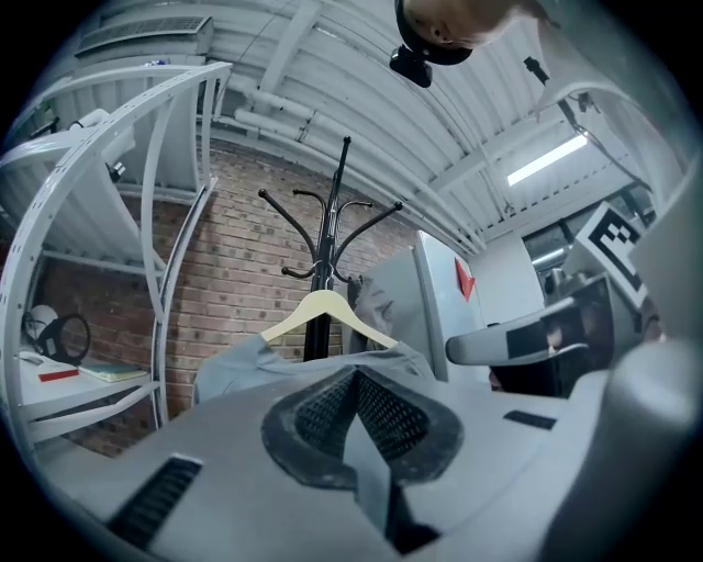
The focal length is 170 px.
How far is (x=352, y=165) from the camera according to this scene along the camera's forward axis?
120.1cm

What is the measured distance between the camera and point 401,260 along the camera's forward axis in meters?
0.60

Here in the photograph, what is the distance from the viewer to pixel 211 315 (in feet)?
1.94

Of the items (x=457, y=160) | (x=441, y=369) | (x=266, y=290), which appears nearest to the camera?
(x=441, y=369)

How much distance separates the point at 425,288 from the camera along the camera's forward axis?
494mm

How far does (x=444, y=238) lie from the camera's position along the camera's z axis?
252.1cm

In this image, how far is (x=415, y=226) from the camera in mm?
2042

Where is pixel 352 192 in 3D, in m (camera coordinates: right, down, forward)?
(-0.029, -0.847, 1.448)

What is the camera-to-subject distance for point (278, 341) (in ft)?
2.40

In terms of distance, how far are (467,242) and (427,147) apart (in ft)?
5.82

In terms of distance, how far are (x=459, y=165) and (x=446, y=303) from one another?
6.401ft

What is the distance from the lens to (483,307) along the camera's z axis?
2709mm

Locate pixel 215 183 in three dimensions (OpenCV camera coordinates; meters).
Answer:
(-0.837, -0.594, 0.735)

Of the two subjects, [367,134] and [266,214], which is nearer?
[266,214]

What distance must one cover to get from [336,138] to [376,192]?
69.6cm

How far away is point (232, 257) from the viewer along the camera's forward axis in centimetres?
71.2

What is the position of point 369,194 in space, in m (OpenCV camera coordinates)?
(0.151, -0.911, 1.600)

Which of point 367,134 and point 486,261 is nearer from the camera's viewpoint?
point 367,134

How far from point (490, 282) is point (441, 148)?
2.53 metres

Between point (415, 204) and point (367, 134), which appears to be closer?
point (367, 134)

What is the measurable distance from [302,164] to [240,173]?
545mm

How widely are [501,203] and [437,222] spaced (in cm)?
136.2

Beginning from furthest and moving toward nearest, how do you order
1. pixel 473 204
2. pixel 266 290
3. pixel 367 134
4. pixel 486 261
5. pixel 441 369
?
pixel 486 261 > pixel 473 204 > pixel 367 134 > pixel 266 290 > pixel 441 369
